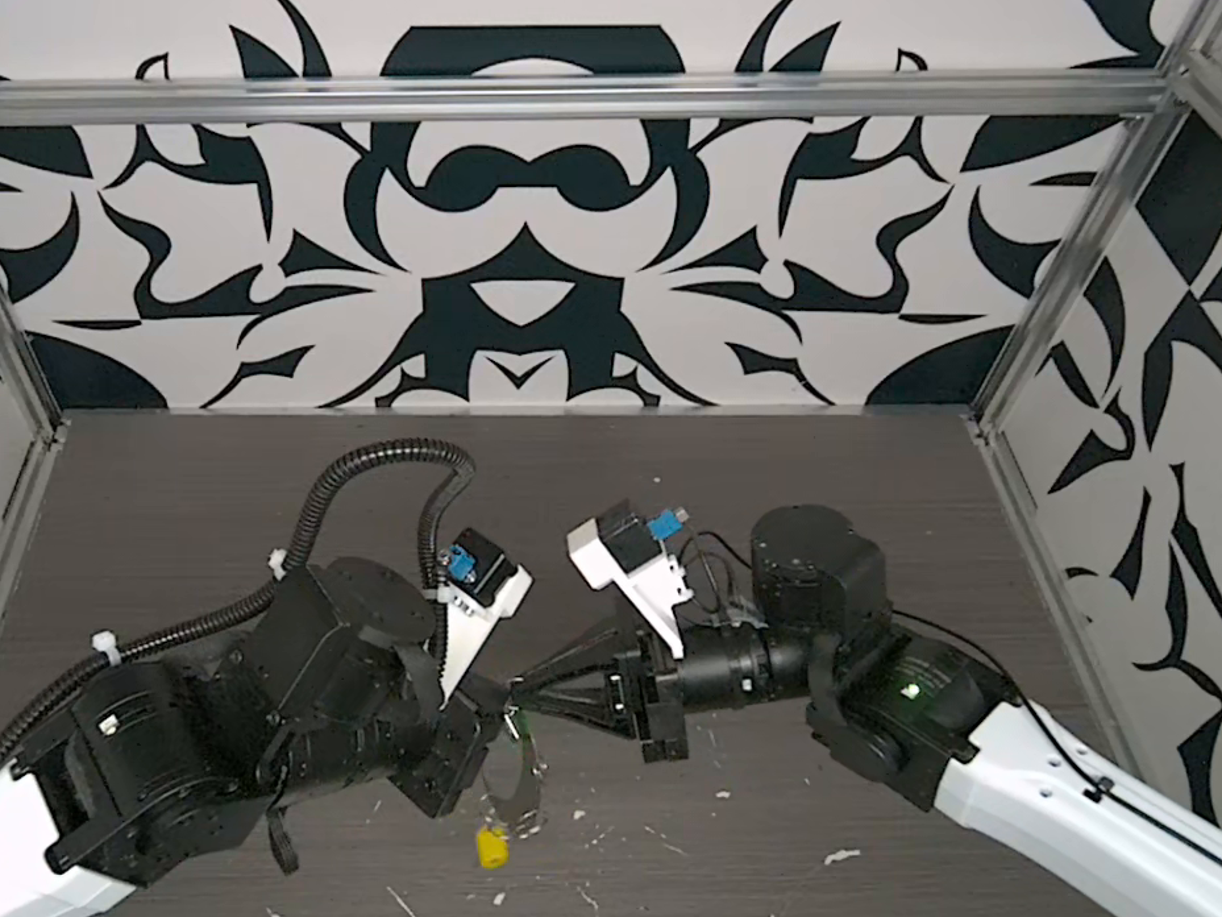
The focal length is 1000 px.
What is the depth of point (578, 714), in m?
0.619
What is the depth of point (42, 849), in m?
0.396
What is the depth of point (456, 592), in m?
0.522
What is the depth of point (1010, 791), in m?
0.494
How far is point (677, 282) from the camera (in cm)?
114.0
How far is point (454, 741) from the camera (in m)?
0.530
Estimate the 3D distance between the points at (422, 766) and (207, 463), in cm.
80.2
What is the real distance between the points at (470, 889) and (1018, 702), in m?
0.500
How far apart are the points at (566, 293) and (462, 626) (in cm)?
69.5
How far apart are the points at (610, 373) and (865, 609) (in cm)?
73.4
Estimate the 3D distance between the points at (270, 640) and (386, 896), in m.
0.506
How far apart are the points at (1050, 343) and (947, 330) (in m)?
0.111
